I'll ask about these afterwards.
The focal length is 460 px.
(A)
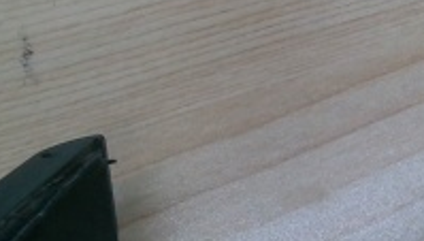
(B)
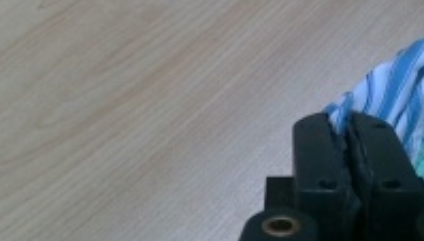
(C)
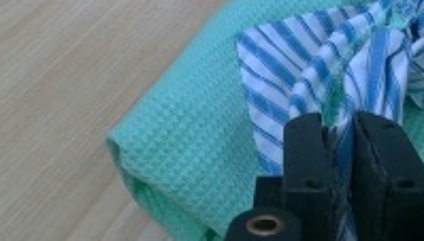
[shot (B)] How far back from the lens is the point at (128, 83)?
I'd estimate 8.5 inches.

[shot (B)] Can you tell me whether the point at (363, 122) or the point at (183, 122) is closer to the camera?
The point at (363, 122) is closer to the camera.

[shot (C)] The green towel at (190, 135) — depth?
5.8 inches or so.

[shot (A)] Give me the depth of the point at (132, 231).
Around 4.0 inches.

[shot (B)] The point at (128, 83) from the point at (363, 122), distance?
~5.6 inches

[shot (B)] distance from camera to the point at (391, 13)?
It's 8.4 inches away.

